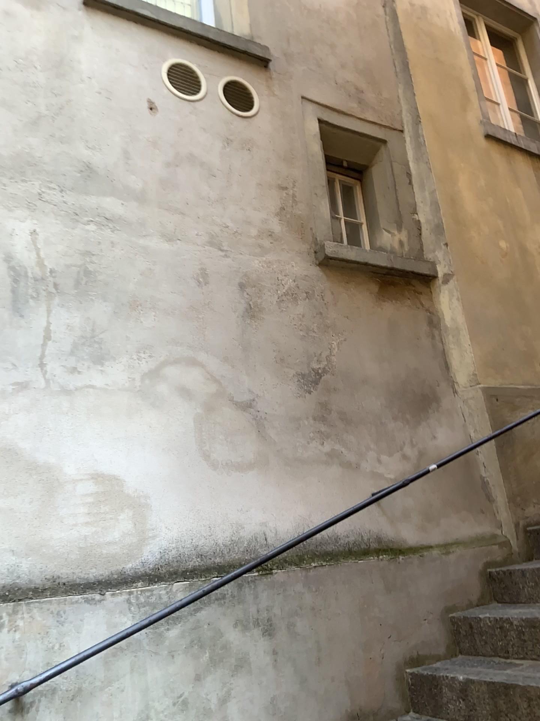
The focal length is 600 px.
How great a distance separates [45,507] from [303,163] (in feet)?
7.67

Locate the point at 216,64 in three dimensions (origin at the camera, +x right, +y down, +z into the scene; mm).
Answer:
(-302, -1622, 3328)

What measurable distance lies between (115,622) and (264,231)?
2.01 m

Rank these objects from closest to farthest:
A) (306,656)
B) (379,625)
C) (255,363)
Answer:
(306,656), (379,625), (255,363)

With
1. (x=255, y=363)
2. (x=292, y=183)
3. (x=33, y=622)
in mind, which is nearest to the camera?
(x=33, y=622)

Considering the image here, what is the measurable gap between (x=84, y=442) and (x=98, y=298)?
0.64m

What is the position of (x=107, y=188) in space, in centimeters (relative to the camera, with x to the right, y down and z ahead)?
(-76, -78, 278)

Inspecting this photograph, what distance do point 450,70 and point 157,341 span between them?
315 cm

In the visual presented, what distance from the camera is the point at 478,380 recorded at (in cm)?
337

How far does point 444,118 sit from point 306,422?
98.5 inches

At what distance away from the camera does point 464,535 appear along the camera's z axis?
9.53 feet

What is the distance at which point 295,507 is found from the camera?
260cm

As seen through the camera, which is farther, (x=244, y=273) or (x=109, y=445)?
(x=244, y=273)

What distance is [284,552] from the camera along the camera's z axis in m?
2.43

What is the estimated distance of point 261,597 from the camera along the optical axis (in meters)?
2.30

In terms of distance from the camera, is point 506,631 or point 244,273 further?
point 244,273

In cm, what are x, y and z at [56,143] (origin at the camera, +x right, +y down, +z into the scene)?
(-97, -96, 270)

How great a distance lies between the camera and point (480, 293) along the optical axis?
3627mm

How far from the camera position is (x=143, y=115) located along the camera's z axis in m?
3.00

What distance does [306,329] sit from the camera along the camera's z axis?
3094 millimetres

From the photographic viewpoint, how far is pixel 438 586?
2701 mm

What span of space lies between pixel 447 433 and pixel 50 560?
204 centimetres

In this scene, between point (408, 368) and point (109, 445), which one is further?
point (408, 368)
